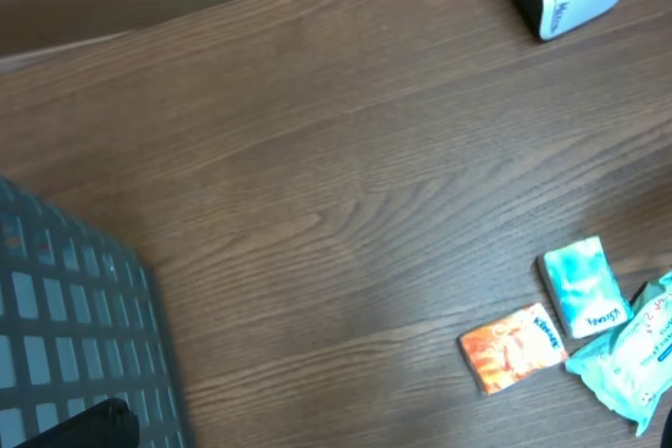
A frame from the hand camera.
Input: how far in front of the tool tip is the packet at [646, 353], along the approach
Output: 22.7 cm.
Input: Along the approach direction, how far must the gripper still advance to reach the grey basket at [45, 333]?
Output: 13.9 cm.
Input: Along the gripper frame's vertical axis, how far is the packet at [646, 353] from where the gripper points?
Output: Down: 15.5 cm.
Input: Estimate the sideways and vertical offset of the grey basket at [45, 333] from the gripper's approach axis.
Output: Left: 18.6 cm, down: 7.6 cm.
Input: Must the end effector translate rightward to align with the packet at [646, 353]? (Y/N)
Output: Y.
